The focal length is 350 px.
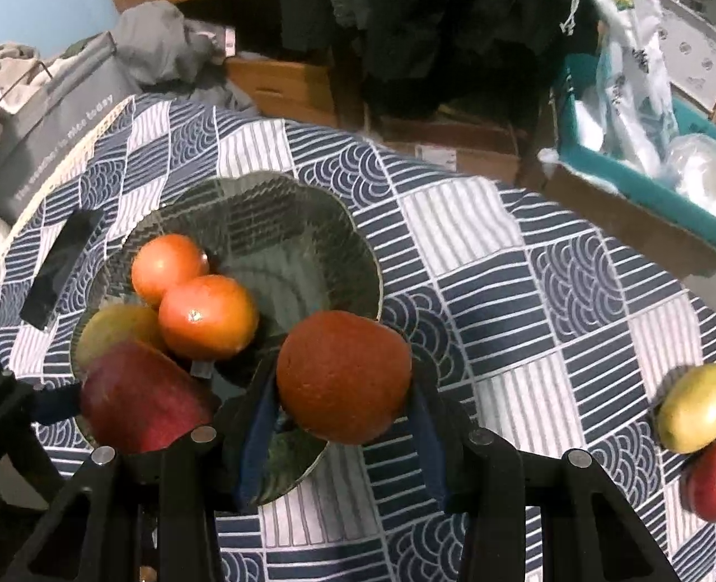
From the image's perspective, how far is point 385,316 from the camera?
222mm

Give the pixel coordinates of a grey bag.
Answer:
[48, 145]

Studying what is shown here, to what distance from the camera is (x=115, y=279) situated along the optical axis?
242 millimetres

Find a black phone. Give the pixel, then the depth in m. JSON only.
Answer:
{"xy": [56, 269], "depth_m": 0.282}

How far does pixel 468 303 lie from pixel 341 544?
6.43 inches

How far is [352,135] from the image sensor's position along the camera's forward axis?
291 mm

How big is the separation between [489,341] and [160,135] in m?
0.420

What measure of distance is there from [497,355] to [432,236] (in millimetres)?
93

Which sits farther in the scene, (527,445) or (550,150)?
(550,150)

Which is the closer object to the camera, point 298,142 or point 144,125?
point 298,142

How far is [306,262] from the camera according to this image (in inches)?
10.02

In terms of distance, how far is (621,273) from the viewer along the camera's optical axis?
0.684ft

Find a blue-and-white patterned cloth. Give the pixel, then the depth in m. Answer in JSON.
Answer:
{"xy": [524, 313], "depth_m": 0.208}

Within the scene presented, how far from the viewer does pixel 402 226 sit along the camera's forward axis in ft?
0.801

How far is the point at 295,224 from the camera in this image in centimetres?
26.5

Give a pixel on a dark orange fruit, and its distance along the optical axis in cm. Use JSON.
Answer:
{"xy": [343, 383], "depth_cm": 9.5}

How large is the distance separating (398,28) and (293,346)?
44.9 centimetres

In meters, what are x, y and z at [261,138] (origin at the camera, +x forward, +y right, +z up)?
(0.301, -0.092, 0.147)

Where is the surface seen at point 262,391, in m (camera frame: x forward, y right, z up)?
(0.095, -0.028, -0.029)

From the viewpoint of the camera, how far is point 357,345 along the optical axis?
99 millimetres

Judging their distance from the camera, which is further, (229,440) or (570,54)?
(570,54)

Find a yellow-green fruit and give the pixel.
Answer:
[698, 406]
